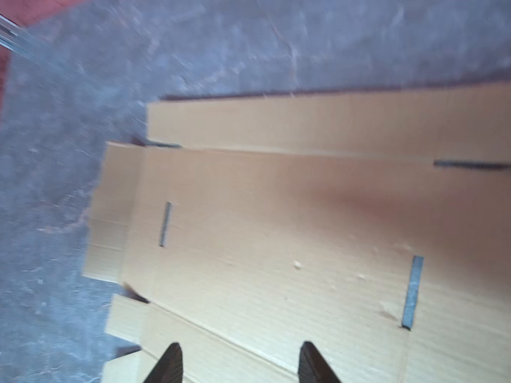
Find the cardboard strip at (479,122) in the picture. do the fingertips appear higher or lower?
In the picture, the fingertips appear lower than the cardboard strip at (479,122).

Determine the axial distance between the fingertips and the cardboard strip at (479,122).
The cardboard strip at (479,122) is 8 cm ahead.

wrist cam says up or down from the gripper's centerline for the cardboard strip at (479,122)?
It's up.

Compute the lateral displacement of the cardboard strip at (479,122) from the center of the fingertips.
Roughly 14 cm right.

